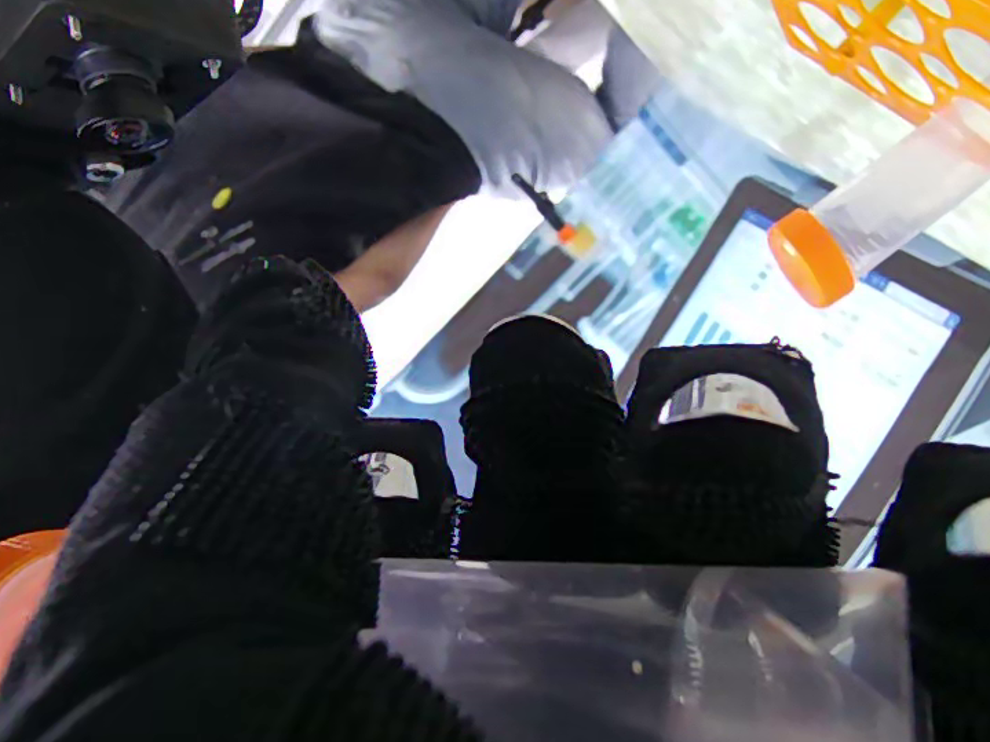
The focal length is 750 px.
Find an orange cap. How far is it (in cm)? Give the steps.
Location: (815, 266)
Edges: (782, 217), (839, 299)
Size in the image = √((839 - 782)² + (299 - 217)²) = 100 px
True size ≈ 3.4 cm
Depth = focal length · true size / size in the image = 750 · 3.4 / 100 = 25.5 cm
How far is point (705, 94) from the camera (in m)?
0.83
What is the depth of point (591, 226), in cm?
106.0
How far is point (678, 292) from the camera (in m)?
0.95
